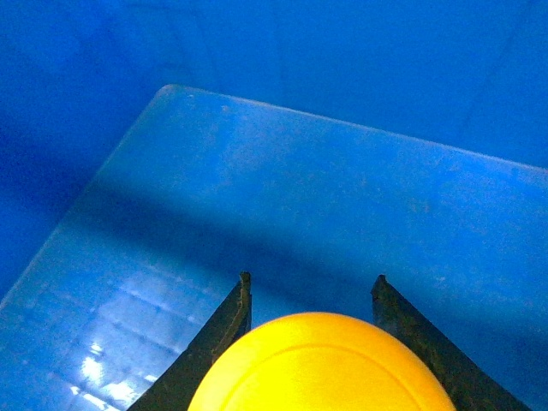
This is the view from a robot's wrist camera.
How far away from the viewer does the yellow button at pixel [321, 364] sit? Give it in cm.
Roughly 6.1 cm.
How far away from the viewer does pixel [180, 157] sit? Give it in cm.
Roughly 28.5 cm.
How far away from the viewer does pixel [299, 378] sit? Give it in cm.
Roughly 6.0 cm.
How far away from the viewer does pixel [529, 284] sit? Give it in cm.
Roughly 21.0 cm.
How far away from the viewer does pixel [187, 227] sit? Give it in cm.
Roughly 25.6 cm.
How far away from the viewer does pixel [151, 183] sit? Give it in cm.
Roughly 27.8 cm.
